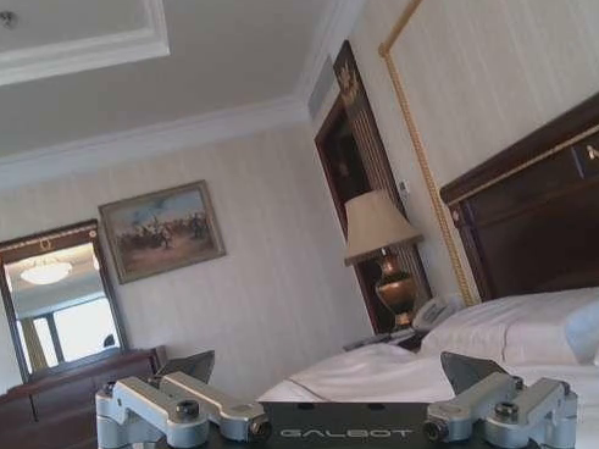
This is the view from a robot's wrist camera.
> depth from camera for the pillows near 581,327
(in m) Answer in JSON.
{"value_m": 1.1}
> The spot at 481,250 vs the spot at 217,147: is the first one nearer the camera? Answer in JSON.
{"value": true}
> Of the spot at 362,129 and the spot at 68,249, which one is farther from the camera? Answer in JSON.
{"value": "spot at 68,249"}
